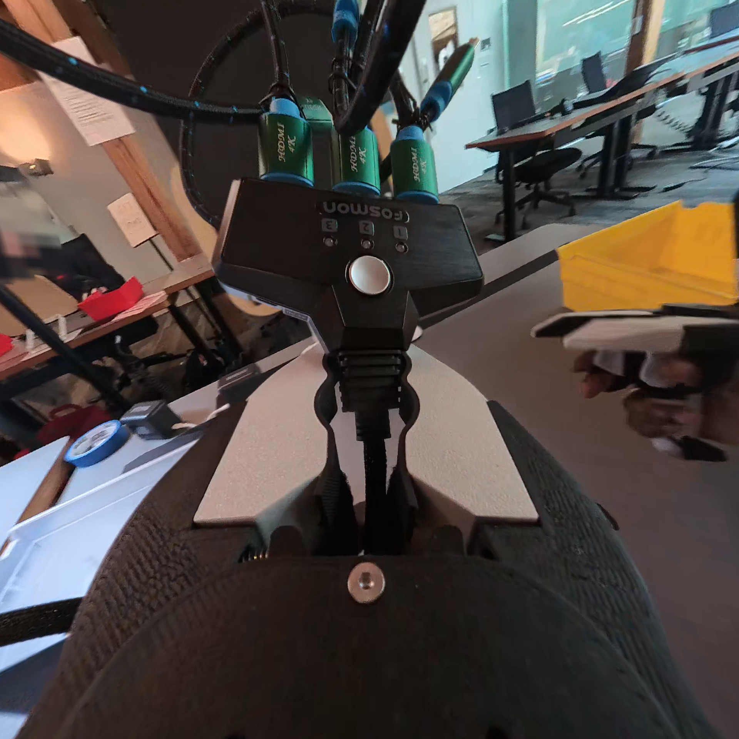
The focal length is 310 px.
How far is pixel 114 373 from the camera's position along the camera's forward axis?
2.235m

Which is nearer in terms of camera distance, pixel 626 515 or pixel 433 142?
pixel 626 515

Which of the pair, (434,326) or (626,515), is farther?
(434,326)

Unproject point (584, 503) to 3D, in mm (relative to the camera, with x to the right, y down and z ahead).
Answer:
(45, 28, 65)

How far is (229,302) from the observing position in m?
2.639

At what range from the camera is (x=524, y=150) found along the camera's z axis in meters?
2.191

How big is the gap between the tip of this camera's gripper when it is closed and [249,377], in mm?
453

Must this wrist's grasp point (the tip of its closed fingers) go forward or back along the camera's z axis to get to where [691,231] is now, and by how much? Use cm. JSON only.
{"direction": "forward", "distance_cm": 33.4}

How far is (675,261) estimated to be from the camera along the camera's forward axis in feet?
1.667

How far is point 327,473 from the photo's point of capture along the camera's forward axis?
0.234 feet

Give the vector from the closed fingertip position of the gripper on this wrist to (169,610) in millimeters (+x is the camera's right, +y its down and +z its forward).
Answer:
(-29, 46, -97)

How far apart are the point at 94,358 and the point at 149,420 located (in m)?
1.407

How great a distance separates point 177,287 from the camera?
4.940ft

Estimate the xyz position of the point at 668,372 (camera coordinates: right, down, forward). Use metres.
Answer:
(0.181, 0.002, 0.187)

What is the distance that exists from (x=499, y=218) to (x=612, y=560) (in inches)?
142.81

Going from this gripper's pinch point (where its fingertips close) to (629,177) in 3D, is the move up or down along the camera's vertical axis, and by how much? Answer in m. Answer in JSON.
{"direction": "up", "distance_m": 1.815}

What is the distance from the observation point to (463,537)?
64 millimetres

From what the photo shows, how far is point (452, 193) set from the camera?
469.9 cm

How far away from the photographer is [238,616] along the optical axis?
4.6 cm

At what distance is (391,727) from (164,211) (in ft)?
9.324

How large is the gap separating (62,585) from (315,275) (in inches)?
19.90

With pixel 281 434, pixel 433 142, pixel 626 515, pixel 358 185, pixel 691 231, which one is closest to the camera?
pixel 281 434

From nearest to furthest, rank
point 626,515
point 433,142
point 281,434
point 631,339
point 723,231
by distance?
point 281,434
point 631,339
point 626,515
point 723,231
point 433,142

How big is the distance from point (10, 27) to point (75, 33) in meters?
5.961

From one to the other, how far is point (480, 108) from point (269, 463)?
20.318 feet

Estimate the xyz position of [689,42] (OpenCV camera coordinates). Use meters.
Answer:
(3.698, -3.774, 3.583)
